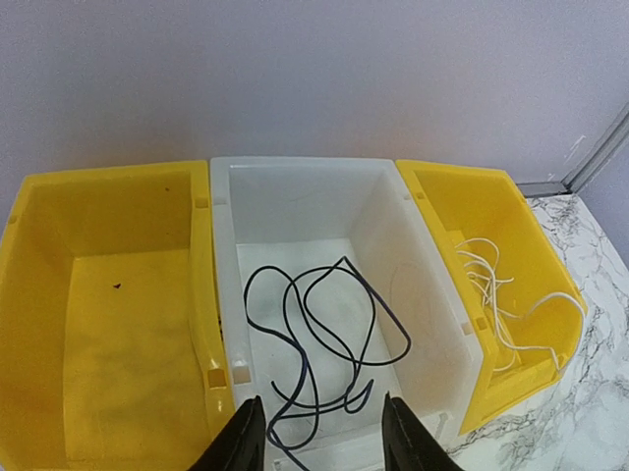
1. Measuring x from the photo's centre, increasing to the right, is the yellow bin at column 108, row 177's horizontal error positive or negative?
negative
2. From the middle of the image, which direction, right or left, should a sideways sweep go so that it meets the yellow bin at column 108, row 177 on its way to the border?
left
